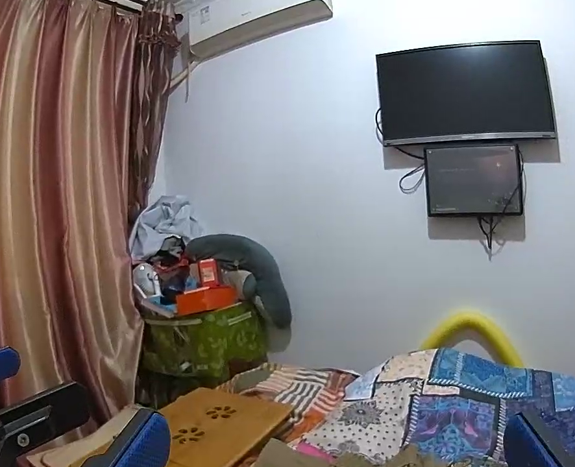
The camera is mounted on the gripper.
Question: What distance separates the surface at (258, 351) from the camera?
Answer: 1.952 meters

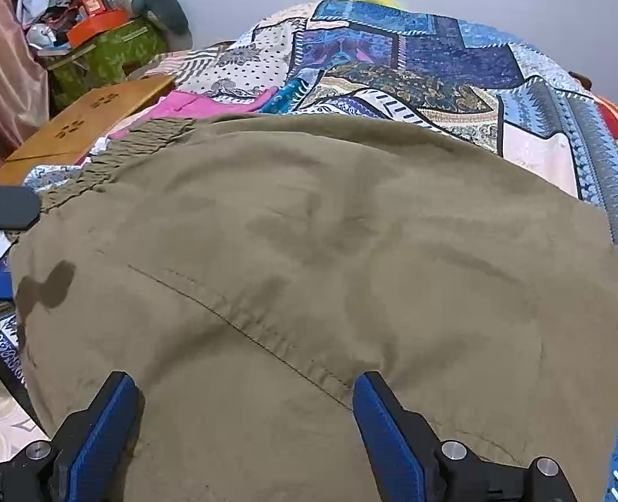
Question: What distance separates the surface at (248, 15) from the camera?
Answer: 1.377 meters

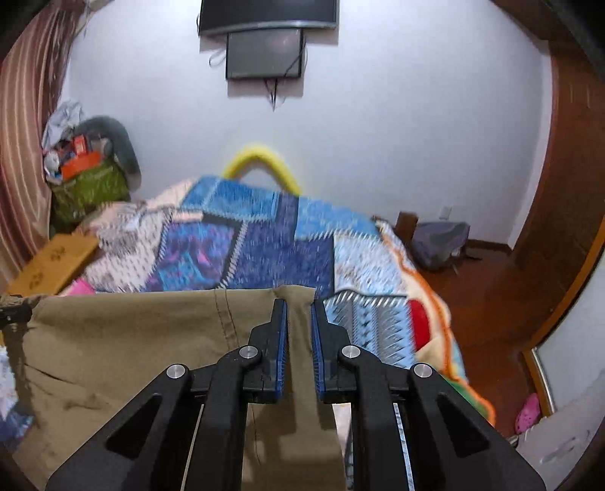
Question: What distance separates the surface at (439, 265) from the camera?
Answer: 1.203 meters

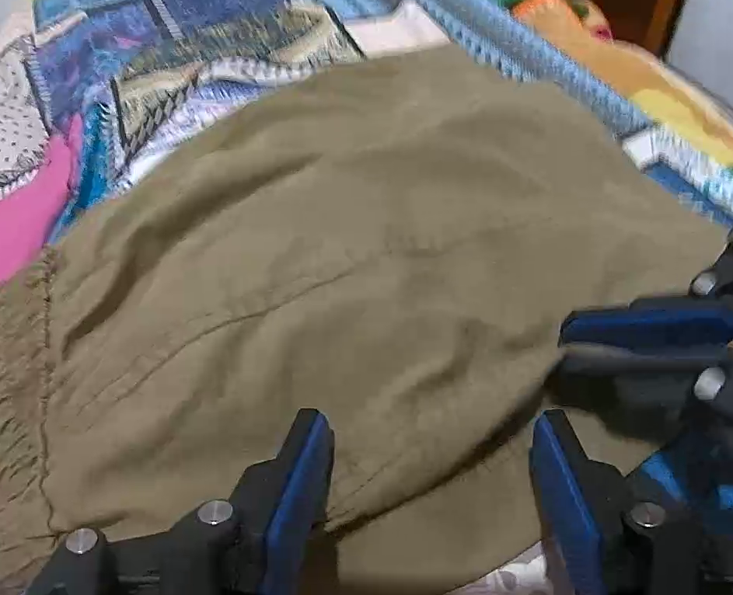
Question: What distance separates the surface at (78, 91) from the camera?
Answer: 0.485 meters

